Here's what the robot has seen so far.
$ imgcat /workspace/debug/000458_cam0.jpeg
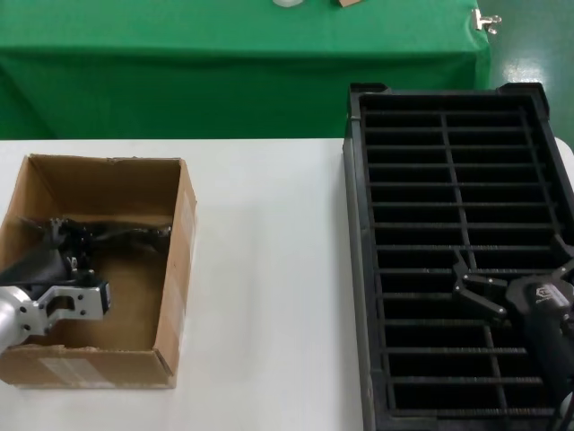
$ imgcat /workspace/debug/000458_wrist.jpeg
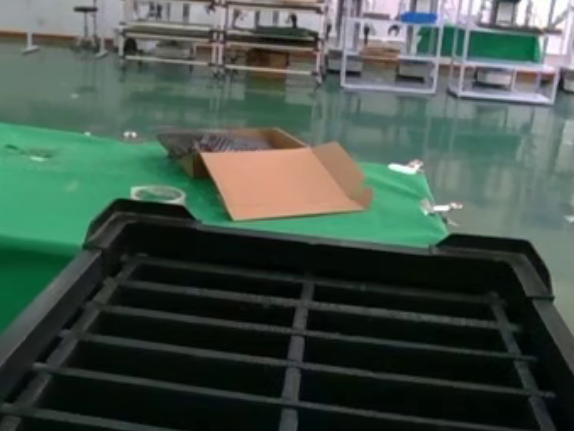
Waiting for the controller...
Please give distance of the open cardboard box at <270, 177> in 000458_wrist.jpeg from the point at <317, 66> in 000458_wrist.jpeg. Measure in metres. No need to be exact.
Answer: Best guess: 5.4 metres.
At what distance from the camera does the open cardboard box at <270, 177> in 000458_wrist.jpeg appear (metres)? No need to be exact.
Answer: About 1.2 metres from the camera.
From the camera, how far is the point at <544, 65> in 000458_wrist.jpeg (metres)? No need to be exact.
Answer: Around 6.0 metres.
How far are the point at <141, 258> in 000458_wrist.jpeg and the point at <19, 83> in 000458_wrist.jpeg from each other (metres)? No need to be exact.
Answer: roughly 5.4 metres
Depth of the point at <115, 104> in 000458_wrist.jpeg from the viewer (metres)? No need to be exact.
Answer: The depth is 5.0 metres.
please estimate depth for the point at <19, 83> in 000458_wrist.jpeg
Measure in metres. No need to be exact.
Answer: I'd say 5.4 metres.
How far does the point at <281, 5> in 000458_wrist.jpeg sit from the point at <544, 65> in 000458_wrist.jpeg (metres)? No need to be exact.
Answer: Best guess: 2.5 metres.
